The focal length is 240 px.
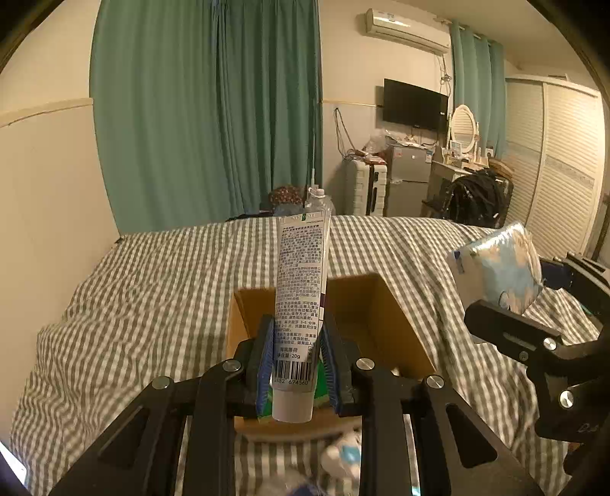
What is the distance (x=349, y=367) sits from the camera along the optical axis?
3.12 inches

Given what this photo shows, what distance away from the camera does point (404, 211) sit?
1.902 m

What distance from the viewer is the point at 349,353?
0.290 ft

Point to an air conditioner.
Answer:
(403,30)

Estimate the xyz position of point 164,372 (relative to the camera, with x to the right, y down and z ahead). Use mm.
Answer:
(-205, 173, 293)

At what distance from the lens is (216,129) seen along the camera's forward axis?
1.761m

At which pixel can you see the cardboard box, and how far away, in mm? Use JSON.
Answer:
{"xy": [396, 309], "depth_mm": 288}

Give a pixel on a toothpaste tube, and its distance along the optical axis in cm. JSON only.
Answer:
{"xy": [300, 289], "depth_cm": 11.6}

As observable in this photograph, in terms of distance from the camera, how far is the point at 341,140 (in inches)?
77.07

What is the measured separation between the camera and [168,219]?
1.092 metres

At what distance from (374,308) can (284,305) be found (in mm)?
275

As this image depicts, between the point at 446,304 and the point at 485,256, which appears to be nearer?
the point at 485,256

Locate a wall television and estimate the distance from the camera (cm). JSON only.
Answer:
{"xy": [415, 102], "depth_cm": 164.0}

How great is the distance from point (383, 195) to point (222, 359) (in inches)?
72.31

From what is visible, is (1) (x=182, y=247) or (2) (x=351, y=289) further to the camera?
(1) (x=182, y=247)

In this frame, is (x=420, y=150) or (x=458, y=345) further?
(x=420, y=150)

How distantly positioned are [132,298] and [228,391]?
0.470 meters

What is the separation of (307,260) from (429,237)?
0.546 metres

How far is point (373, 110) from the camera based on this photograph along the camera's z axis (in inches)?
69.83

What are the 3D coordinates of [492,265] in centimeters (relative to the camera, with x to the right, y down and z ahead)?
(9.5, 0.2, 8.5)

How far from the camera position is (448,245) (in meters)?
0.522
